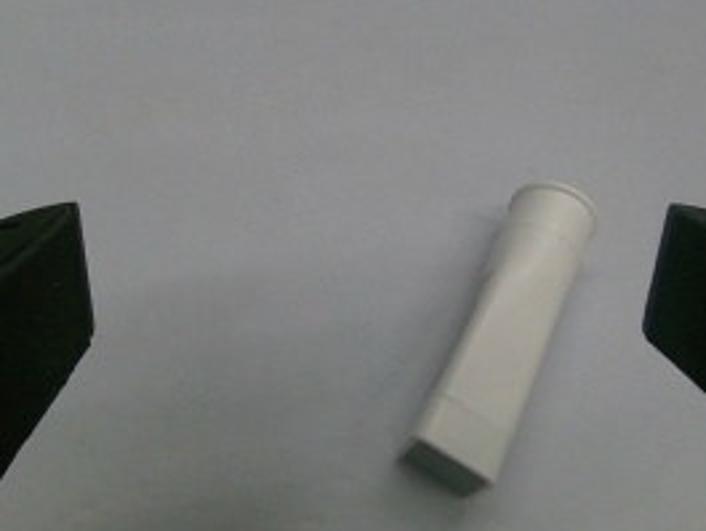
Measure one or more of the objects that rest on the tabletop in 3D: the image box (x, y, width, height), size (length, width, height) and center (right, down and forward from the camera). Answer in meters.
1. white plastic tube: [402, 184, 195, 310], [0.088, 0.023, 0.026], [0.041, 0.017, 0.160] m

